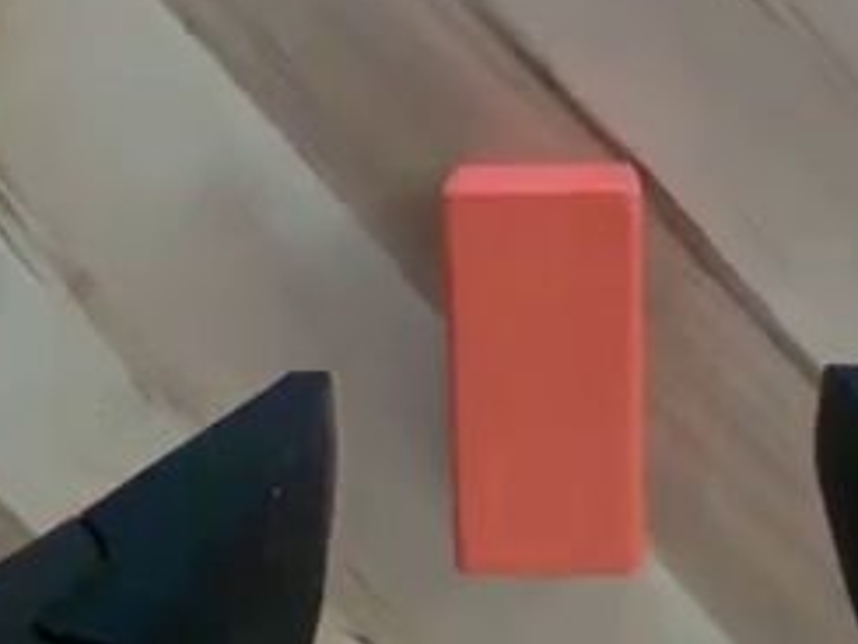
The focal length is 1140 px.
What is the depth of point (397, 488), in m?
0.21
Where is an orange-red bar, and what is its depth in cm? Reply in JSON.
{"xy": [548, 365], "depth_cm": 17.0}
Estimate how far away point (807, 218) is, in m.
0.20
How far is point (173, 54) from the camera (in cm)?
19.8
